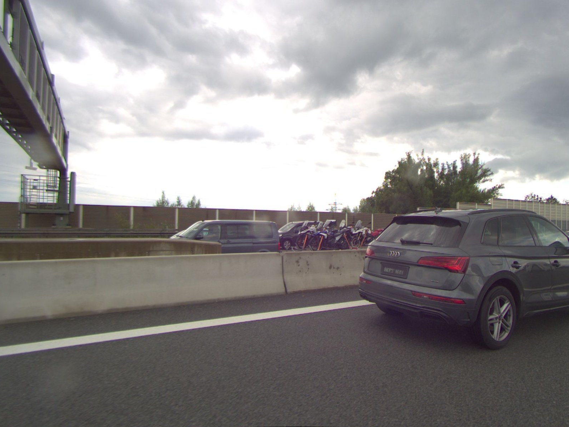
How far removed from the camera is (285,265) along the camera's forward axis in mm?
2946

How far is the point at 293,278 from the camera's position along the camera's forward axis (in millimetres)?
2912

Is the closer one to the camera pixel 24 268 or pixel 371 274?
pixel 371 274

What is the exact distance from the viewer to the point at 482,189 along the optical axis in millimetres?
72994

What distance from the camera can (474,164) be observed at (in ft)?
247

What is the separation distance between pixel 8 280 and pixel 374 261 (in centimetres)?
505

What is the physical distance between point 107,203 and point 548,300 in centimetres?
3396

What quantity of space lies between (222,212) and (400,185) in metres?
47.1

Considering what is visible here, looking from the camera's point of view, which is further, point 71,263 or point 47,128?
point 47,128

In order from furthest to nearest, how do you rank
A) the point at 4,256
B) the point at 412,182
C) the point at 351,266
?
the point at 412,182 > the point at 4,256 > the point at 351,266

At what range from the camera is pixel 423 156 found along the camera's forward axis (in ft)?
238

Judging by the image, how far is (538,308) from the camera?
4508 mm

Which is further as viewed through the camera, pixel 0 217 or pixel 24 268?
pixel 0 217

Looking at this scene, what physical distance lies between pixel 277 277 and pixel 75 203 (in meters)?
33.6

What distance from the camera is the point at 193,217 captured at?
3563cm

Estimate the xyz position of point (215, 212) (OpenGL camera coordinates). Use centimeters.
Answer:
(-706, 12, -3660)

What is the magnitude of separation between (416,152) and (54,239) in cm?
7404

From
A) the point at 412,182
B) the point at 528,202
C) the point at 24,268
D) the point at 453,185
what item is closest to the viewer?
the point at 24,268

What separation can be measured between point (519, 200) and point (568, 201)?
17762 millimetres

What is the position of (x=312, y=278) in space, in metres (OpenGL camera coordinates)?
(0.24, -0.52, -2.90)

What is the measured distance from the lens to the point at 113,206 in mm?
32506

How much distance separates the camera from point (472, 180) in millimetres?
76424

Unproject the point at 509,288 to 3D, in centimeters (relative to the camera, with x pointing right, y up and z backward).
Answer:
(281, -90, -423)
